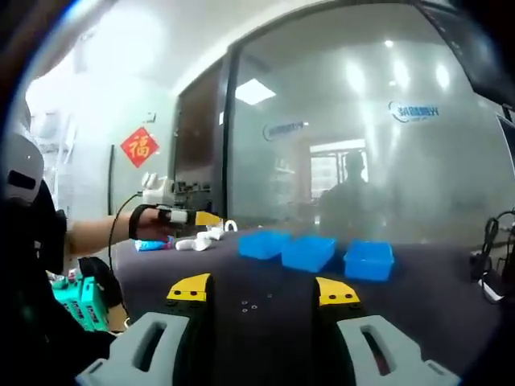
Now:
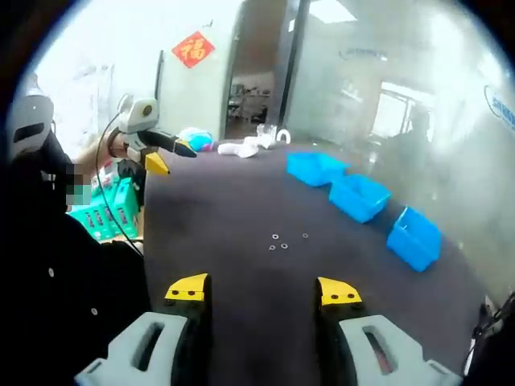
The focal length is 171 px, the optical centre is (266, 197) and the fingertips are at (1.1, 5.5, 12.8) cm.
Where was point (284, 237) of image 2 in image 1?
[252, 301]
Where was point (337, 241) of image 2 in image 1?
[299, 291]
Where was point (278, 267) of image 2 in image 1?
[254, 321]
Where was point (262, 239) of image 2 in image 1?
[234, 306]
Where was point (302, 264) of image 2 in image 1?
[274, 314]
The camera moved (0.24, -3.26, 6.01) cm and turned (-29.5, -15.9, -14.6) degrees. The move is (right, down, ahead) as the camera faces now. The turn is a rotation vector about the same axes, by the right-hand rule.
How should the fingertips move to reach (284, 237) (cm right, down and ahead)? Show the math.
In image 1: (252, 301)
Lens distortion: too large to triangulate
Depth by eye: about 26.7 cm
Right of the camera = (x - centre x) * depth / focal length = (284 - 266) * 26.7 / 171 = 2.8 cm
Down from the camera = (y - centre y) * depth / focal length = (237 - 197) * 26.7 / 171 = 6.2 cm
From the fingertips = (right, down, depth) - fingertips = (2.8, 6.2, 26.7) - (1.1, 5.5, 12.8) = (1.7, 0.7, 13.9) cm
If I closed now, would that point be between the fingertips? no
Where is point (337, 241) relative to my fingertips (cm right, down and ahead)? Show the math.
In image 1: (299, 291)
Lens distortion: too large to triangulate
Depth by eye: about 27.3 cm
Right of the camera: about 12.4 cm
Down from the camera: about 7.6 cm
From the fingertips = (right, down, depth) - fingertips = (12.4, 7.6, 27.3) - (1.1, 5.5, 12.8) = (11.3, 2.1, 14.5) cm
If I closed now, would that point be between the fingertips? no
